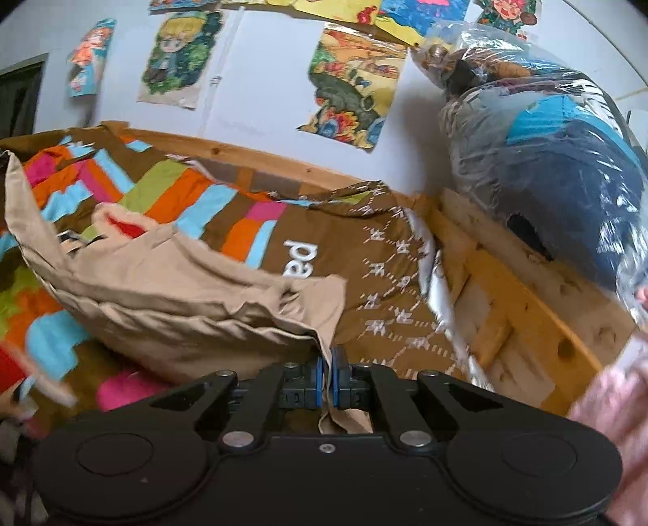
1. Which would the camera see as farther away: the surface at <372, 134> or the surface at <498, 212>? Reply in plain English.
Measured from the camera, the farther of the surface at <372, 134> and the surface at <498, 212> is the surface at <372, 134>.
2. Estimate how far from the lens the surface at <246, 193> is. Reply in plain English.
By my estimate, the surface at <246, 193> is 815 mm from the camera.
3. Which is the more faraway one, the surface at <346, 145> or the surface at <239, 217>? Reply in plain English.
Between the surface at <346, 145> and the surface at <239, 217>, the greater distance from the camera belongs to the surface at <346, 145>.
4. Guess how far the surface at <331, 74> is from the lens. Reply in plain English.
The surface at <331, 74> sits 745 mm from the camera.
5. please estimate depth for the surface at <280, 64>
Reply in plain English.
The surface at <280, 64> has a depth from the camera of 737 mm.
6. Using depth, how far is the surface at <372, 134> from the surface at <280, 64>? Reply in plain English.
Going straight from the surface at <372, 134> to the surface at <280, 64> covers 362 mm.
